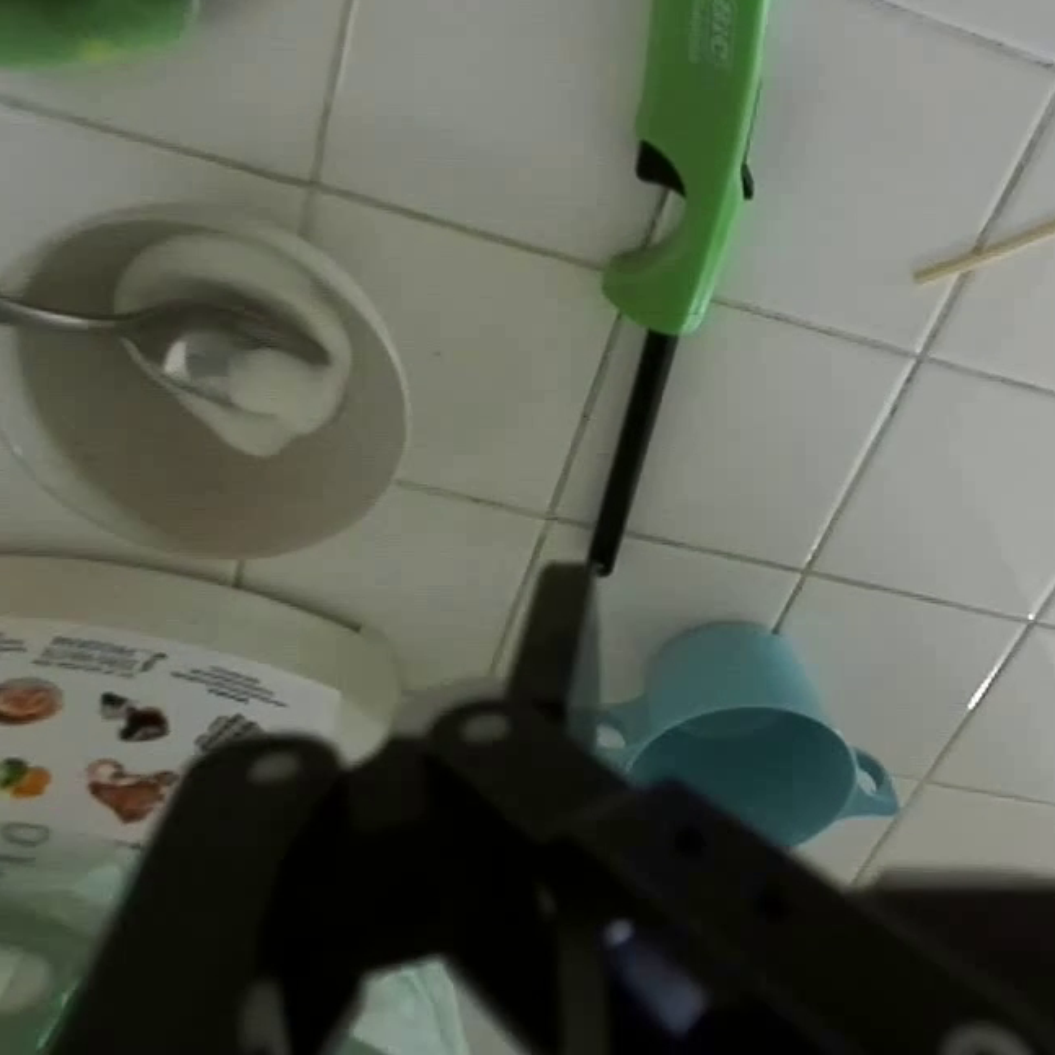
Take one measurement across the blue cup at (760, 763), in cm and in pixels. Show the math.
Actual span ≈ 10.1 cm
Edge pixels: (654, 661), (825, 827)
Span in the image = √((825 - 654)² + (827 - 661)²) = 238 px
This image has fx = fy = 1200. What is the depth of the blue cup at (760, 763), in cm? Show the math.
Depth = focal length · actual span / span in the image = 1200 · 10.1 / 238 = 50.9 cm
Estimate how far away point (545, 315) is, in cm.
42.5
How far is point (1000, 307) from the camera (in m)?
0.44
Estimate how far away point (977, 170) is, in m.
0.41
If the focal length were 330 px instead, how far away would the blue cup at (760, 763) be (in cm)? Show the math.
Depth = focal length · actual span / span in the image = 330 · 10.1 / 238 = 14.0 cm
